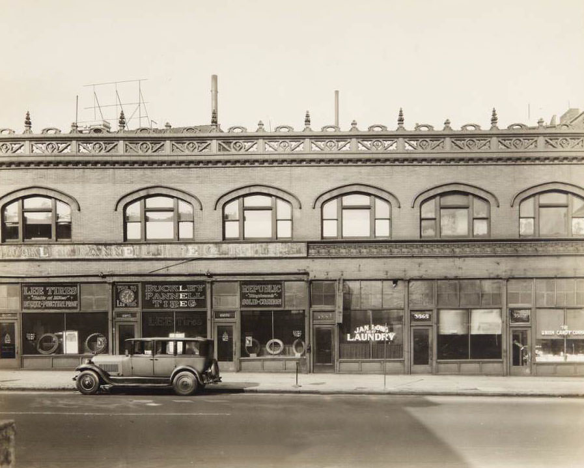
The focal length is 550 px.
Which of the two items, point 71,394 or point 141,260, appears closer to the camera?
point 71,394

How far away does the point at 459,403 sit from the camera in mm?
16516

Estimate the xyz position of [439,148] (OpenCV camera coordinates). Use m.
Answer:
(5.95, -3.43, 22.17)

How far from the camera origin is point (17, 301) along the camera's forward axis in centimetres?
2227

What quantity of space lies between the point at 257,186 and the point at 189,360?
7.99 meters

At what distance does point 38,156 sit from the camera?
22.2m

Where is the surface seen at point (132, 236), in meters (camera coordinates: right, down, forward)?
(-6.55, 0.11, 22.62)

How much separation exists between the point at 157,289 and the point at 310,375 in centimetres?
700

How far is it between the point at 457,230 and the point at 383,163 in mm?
4023

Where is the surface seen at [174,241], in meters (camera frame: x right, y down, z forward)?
(-4.77, 0.29, 22.41)

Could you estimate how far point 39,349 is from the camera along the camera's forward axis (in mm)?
22234

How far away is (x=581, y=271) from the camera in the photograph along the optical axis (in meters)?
21.9

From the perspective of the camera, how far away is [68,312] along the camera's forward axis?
22266 mm

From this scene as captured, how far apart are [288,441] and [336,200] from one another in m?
12.2

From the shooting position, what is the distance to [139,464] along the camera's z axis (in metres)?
10.4

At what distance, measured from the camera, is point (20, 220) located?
73.6 feet

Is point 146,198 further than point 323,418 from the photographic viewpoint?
Yes

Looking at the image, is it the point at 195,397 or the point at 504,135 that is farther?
the point at 504,135

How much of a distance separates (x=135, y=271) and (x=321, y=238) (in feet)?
25.1

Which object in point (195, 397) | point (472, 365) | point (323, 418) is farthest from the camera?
point (472, 365)

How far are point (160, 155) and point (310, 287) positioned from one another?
8.08 m

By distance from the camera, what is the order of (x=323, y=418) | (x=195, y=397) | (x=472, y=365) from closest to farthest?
(x=323, y=418), (x=195, y=397), (x=472, y=365)

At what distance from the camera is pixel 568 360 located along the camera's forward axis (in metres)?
21.8
